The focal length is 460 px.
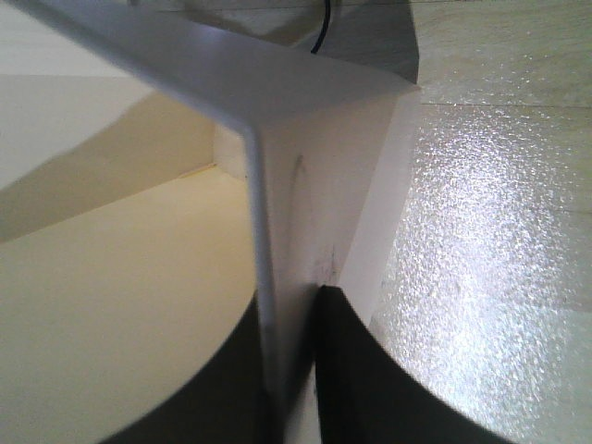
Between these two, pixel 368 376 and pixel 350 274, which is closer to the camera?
pixel 368 376

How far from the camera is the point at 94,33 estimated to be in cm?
8.9

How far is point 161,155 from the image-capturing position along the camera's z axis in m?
0.466

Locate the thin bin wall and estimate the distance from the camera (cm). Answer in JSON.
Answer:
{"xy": [304, 139], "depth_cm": 8.9}

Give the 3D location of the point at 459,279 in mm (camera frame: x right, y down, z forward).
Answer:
(196, 89, 563)

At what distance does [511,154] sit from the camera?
20.49 inches

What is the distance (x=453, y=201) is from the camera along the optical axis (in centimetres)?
56.0

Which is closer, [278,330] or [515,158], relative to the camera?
[278,330]

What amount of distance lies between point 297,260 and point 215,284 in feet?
0.774

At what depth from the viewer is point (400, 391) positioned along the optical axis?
72mm

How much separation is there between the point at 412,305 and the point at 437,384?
0.118 m

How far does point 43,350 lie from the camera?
0.264 m

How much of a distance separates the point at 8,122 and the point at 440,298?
53.7 cm

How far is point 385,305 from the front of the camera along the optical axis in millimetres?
661

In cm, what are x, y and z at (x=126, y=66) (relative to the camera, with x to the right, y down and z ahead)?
(-3.0, -2.5, 8.0)

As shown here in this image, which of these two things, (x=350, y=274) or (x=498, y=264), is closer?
(x=350, y=274)

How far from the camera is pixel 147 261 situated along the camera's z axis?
0.361 m

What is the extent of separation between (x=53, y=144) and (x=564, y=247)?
1.812ft
